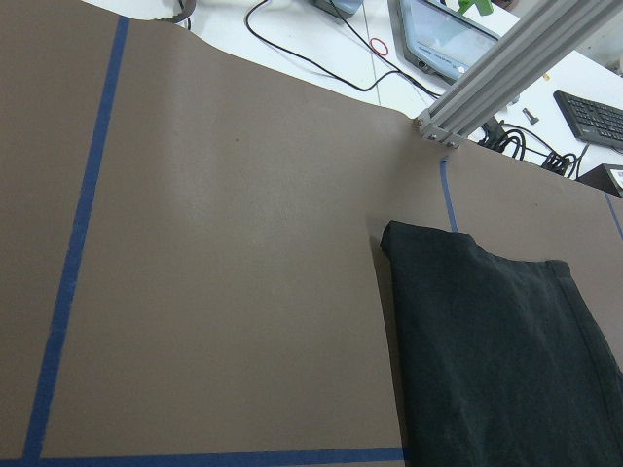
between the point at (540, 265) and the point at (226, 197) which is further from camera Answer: The point at (540, 265).
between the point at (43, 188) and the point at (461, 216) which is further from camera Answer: The point at (461, 216).
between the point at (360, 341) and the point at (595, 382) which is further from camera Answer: The point at (595, 382).
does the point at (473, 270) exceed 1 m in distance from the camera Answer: No.
